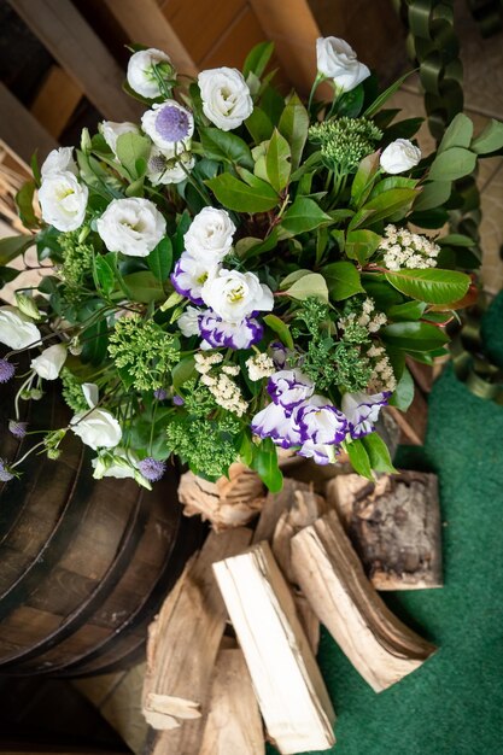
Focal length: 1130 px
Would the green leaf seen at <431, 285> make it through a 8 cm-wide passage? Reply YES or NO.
YES
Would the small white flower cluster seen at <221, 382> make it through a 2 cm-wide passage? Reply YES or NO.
NO
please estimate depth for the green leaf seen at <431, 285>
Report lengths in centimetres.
Maybe 113.4 cm.
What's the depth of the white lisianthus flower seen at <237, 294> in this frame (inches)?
Somewhere near 42.6 in.
